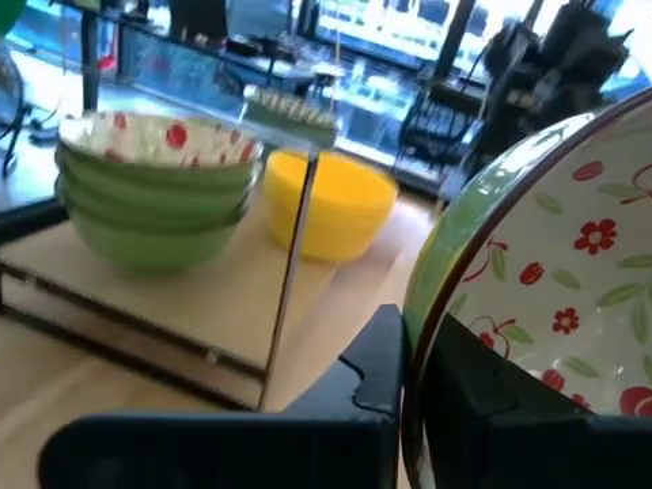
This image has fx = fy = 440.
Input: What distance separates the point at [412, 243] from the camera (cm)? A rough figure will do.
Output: The depth is 62cm.
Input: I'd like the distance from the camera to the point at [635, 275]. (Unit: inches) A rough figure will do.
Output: 5in.
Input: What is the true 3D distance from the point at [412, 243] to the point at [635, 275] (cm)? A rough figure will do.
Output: Around 48cm.
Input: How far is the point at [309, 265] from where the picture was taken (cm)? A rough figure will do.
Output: Its depth is about 42cm.
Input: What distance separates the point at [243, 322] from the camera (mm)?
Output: About 339mm.
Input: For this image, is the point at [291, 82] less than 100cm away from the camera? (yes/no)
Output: no
